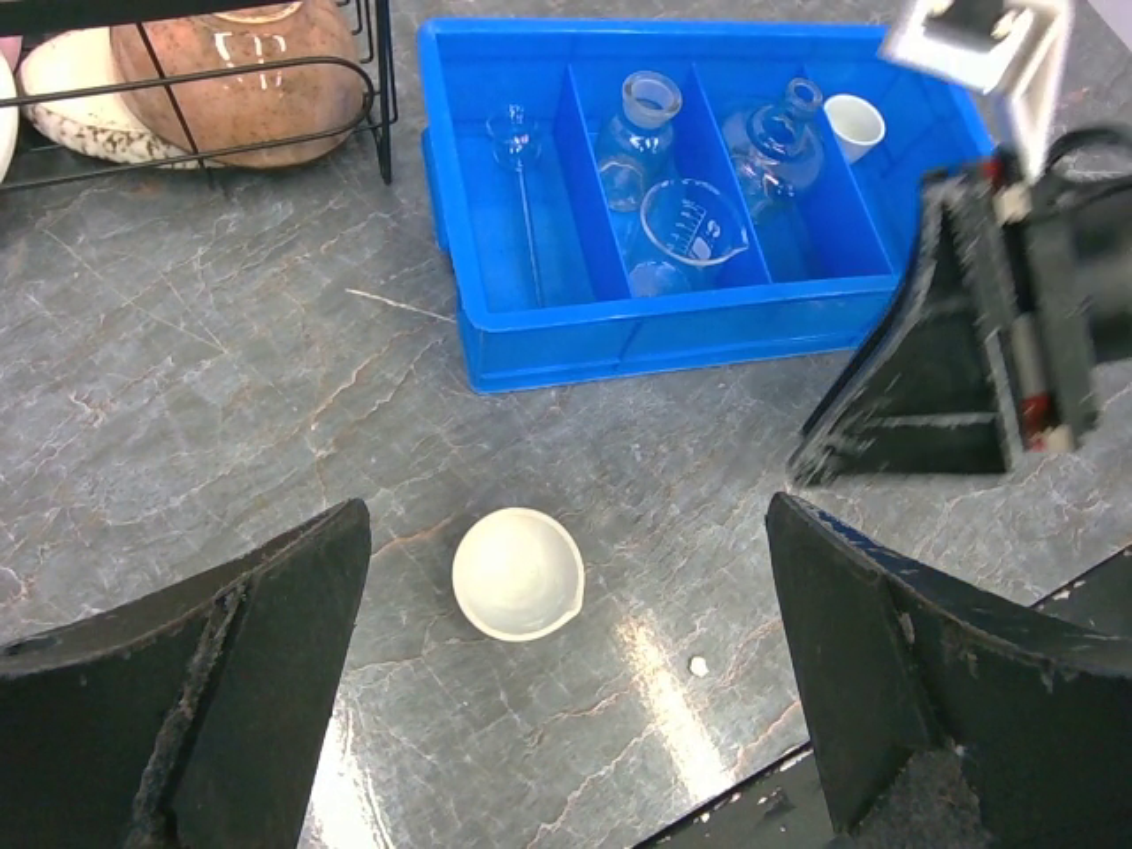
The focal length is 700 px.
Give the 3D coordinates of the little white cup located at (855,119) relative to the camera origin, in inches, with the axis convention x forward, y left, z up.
(18.9, -7.7, 8.5)
